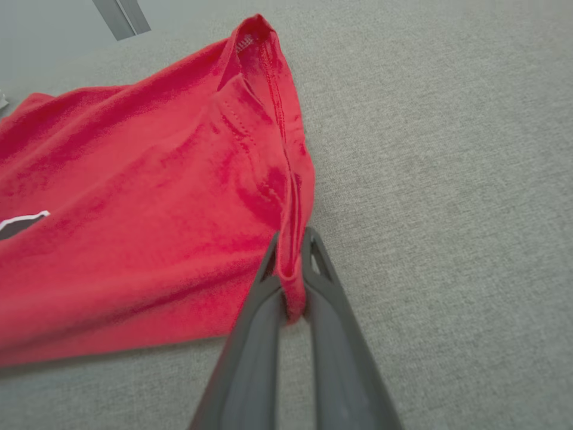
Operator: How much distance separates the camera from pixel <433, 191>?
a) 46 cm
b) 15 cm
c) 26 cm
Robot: b
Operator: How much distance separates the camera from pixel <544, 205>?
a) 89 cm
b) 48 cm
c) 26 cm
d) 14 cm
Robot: d
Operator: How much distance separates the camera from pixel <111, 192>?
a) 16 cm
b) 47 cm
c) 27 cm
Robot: a
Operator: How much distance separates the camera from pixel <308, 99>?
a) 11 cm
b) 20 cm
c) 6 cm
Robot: b
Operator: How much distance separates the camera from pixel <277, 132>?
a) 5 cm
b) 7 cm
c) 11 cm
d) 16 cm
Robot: d
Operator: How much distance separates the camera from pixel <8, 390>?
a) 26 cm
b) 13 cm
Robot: b
